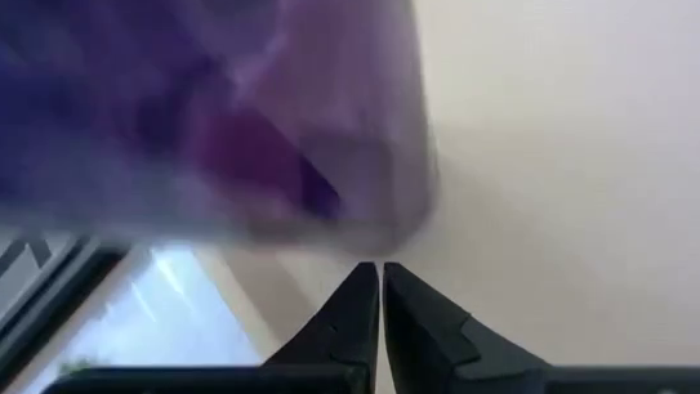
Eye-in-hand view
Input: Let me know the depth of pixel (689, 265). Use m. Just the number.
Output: 0.152
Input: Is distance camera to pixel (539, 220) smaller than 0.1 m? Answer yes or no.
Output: No.
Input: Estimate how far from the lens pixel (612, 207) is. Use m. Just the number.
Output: 0.167
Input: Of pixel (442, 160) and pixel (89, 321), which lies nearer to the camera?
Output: pixel (442, 160)
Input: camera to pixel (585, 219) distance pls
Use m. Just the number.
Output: 0.168
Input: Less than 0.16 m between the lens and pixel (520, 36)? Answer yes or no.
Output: No.
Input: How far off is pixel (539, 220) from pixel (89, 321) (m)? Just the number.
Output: 0.255
